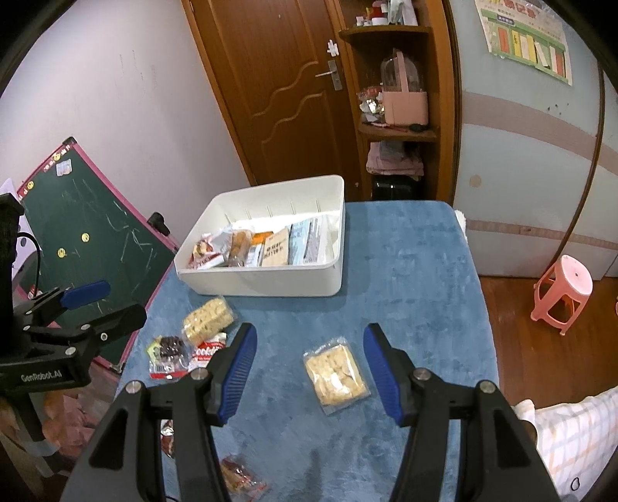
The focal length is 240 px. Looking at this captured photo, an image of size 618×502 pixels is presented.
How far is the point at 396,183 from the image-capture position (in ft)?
3.351

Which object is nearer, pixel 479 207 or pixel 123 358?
pixel 123 358

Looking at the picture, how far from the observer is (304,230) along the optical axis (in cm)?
44.0

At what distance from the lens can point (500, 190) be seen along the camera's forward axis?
656 millimetres

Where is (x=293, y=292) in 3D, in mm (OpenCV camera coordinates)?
(-26, 43, 376)

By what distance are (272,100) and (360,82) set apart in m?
0.553

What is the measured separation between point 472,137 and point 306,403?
867mm

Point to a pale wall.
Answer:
(115,89)

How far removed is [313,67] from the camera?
0.974 meters

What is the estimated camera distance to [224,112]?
1.272 meters

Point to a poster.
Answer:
(525,34)

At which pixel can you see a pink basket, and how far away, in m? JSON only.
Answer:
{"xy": [406, 104], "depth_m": 0.670}

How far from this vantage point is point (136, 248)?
0.650 metres

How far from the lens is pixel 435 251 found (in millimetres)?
379

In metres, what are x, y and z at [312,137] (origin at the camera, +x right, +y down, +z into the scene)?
(0.018, -0.813, 1.343)

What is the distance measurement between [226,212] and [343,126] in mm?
1060

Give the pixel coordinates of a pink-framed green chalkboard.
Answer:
(96, 239)

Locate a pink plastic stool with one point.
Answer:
(562,293)

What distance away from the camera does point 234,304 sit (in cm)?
40.6

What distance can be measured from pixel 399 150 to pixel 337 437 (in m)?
1.200

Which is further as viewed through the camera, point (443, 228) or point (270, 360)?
point (443, 228)

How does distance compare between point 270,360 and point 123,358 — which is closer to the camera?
point 270,360
